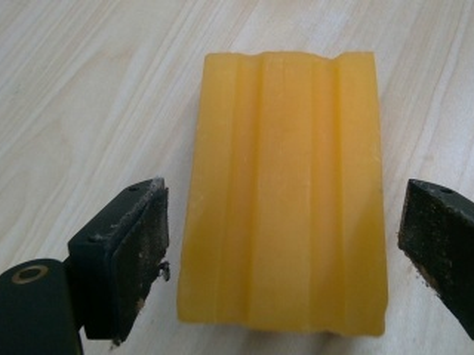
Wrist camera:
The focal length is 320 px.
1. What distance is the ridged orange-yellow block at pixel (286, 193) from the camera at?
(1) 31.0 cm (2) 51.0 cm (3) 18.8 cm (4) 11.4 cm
4
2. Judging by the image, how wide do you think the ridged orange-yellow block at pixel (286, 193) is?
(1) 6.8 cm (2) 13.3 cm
1
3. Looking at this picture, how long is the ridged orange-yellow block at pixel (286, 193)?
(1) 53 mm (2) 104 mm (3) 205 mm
2
